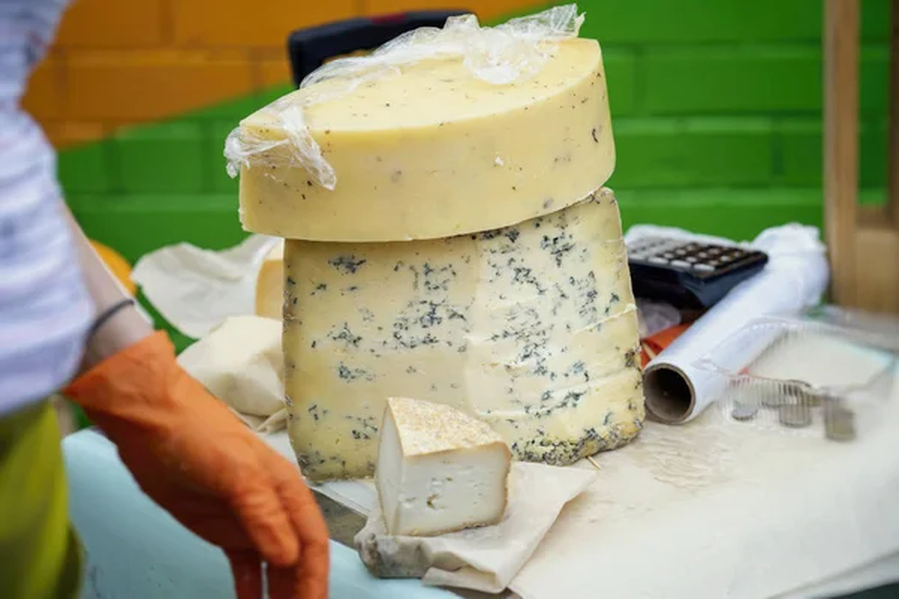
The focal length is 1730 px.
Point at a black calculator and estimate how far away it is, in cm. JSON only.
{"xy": [689, 270], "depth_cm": 150.1}
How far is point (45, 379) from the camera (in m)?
0.92
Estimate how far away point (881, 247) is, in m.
1.60
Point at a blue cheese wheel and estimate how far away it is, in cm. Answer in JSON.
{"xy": [466, 337], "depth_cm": 127.5}
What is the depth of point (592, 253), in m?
1.32
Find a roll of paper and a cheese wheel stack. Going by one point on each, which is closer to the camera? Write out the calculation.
Roll of paper: at (731, 313), depth ≈ 145.5 cm
Cheese wheel stack: at (453, 261), depth ≈ 127.0 cm
Compare the depths: 127.0 < 145.5
Closer: cheese wheel stack
